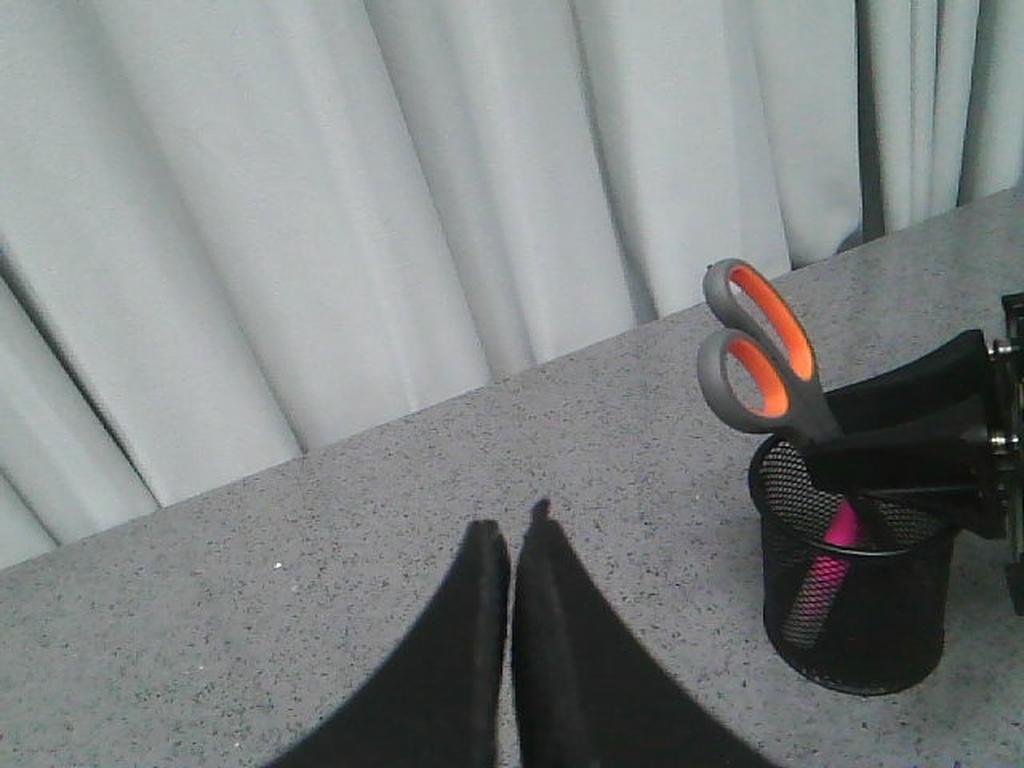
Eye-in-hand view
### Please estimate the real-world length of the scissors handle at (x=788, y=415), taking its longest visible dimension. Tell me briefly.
That's around 0.059m.

